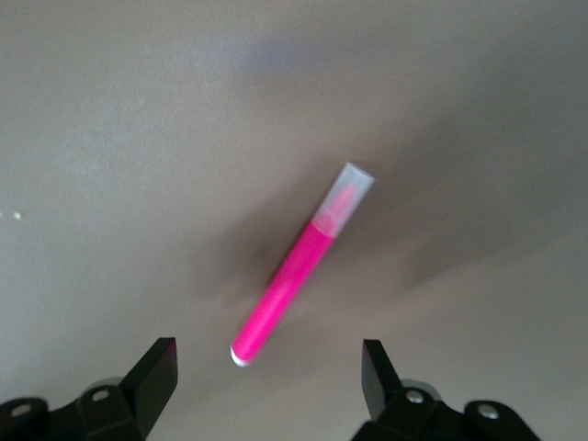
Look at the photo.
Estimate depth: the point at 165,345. 14.2 centimeters.
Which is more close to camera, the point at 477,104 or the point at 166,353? The point at 166,353.
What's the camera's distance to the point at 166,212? 18.9 centimeters.
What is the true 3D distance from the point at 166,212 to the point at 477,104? 16.6 centimeters.
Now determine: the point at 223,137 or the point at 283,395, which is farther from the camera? The point at 283,395.
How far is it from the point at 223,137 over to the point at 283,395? 16.8 centimeters.
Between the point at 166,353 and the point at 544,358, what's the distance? 22.7 centimeters.
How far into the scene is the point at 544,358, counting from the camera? 22.3 centimeters.
